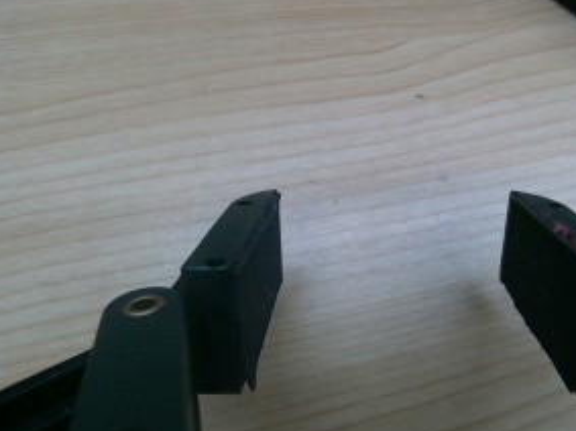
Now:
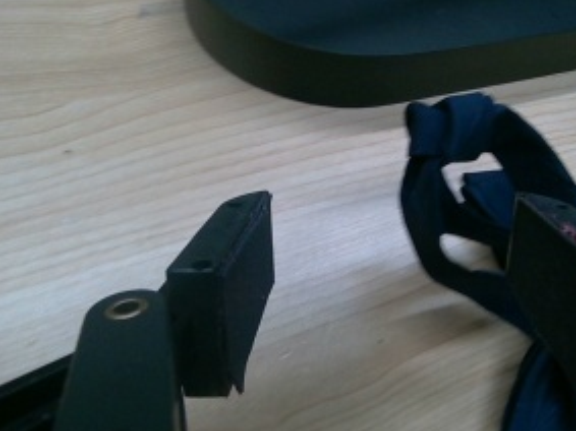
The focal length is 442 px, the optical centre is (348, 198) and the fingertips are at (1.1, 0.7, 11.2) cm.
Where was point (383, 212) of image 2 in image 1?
out of view
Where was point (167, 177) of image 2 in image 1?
[536, 138]
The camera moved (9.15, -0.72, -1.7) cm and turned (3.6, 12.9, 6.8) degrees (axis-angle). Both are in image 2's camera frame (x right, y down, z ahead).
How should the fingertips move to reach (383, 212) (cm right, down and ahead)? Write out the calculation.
Match in image 1: out of view, so can't triangulate
Estimated depth ≈ 16.9 cm
Right of the camera = (x − centre x) × depth ÷ focal length = (383 − 348) × 16.9 ÷ 442 = 1.3 cm
Down from the camera = (y − centre y) × depth ÷ focal length = (212 − 198) × 16.9 ÷ 442 = 0.5 cm
From the fingertips = (right, down, depth) − fingertips = (1.3, 0.5, 16.9) − (1.1, 0.7, 11.2) = (0.2, -0.2, 5.7) cm
Would the fingertips close on that exact spot? no
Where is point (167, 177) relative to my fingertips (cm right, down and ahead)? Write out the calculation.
Match in image 1: (536, 138)
Lens distortion: small
Without the rotation = (536, 138) rotated by (-3.6, -12.9, -6.8) degrees = (420, 154)
Shift in x = 420 − 167 = 253 px
Pixels from centre = 420 − 348 = 72 px
Depth = (focal length × move right − pixels from centre × move ahead) ÷ shift = (442 × 9.15 − 72 × (-1.7)) ÷ 253 = (4044.3 − (-122.4)) ÷ 253 = 4166.7 ÷ 253 = 16.5 cm
Right of the camera = (x − centre x) × depth ÷ focal length = (167 − 348) × 16.5 ÷ 442 = -6.8 cm
Down from the camera = (y − centre y) × depth ÷ focal length = (177 − 198) × 16.5 ÷ 442 = -0.8 cm
From the fingertips = (right, down, depth) − fingertips = (-6.8, -0.8, 16.5) − (1.1, 0.7, 11.2) = (-7.9, -1.5, 5.3) cm
Would the fingertips close on that exact spot? no
